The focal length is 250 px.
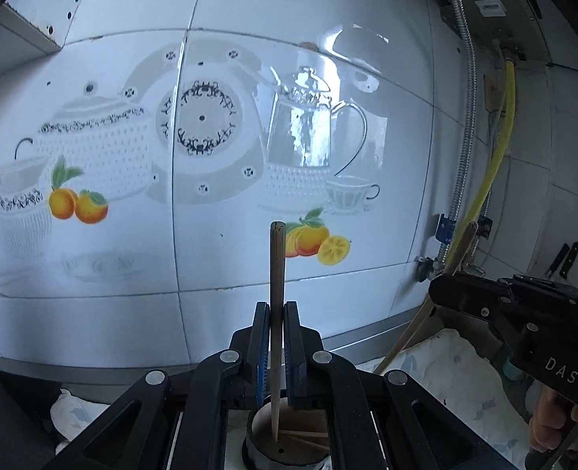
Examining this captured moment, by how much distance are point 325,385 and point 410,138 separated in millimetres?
314

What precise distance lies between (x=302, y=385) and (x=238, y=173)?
0.596ft

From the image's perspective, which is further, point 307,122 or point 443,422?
point 307,122

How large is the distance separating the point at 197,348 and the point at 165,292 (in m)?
0.088

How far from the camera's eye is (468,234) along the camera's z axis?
0.373ft

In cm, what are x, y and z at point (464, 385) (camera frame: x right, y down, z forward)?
(36.3, 29.9, 33.0)

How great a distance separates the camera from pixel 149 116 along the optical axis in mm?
159

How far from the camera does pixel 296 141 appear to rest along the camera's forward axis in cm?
22.1

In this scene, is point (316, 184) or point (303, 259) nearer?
point (316, 184)

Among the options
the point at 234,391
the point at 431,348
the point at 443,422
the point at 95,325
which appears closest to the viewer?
the point at 443,422

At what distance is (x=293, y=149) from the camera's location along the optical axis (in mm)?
222

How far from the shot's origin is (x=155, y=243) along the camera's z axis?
0.197 m

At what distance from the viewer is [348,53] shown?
20.7cm

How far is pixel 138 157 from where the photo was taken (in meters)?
0.167

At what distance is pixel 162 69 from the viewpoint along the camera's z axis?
0.148 m

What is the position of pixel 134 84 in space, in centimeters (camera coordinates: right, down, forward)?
(-12.4, -12.6, 14.2)

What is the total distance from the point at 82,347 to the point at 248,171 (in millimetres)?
281
